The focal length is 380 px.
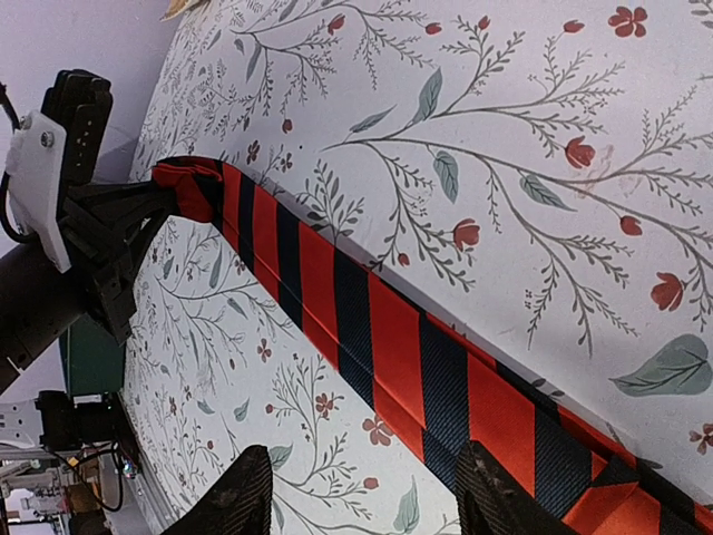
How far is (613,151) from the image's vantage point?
0.344 ft

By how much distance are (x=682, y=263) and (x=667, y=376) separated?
0.035 metres

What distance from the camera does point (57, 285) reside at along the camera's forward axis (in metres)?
0.155

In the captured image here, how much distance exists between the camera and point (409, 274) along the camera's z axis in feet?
0.519

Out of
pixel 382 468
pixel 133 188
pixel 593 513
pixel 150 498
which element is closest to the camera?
pixel 593 513

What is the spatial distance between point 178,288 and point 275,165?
167 mm

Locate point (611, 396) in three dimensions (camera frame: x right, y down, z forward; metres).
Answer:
(0.082, 0.042, 0.099)

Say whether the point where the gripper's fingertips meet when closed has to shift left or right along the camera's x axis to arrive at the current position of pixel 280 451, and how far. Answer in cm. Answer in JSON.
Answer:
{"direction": "left", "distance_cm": 4.8}

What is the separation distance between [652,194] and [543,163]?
4.1cm

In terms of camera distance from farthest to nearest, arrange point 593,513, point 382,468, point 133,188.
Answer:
1. point 133,188
2. point 382,468
3. point 593,513

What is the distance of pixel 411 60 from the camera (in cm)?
16.6

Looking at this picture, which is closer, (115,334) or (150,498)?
(115,334)

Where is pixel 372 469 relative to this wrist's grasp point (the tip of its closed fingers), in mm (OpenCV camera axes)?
(5, 43, 67)

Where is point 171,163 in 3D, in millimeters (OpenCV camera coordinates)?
(-134, -73, 243)

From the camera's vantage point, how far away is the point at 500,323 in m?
0.130

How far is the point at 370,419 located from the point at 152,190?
200 mm

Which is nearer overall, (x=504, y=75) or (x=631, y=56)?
(x=631, y=56)

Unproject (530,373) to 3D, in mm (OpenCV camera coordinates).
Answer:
(60, 38, 120)

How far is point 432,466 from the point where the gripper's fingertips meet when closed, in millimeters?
60

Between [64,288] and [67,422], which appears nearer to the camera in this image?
[64,288]

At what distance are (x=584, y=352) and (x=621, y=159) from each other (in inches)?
2.58

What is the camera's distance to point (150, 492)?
14.93 inches

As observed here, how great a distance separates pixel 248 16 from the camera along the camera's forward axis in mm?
297

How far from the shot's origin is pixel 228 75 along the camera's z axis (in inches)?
11.94

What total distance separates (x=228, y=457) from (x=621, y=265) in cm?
27.1

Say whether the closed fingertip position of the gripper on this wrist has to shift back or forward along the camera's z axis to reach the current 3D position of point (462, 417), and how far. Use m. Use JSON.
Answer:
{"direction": "forward", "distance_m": 0.035}

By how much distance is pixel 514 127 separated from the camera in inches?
5.15
